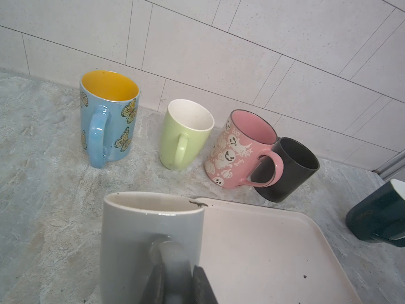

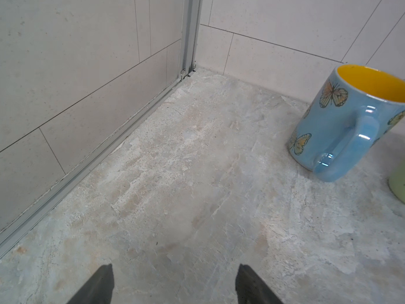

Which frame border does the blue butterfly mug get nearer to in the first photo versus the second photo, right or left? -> left
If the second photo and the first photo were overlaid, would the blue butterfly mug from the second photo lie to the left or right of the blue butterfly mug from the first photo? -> right
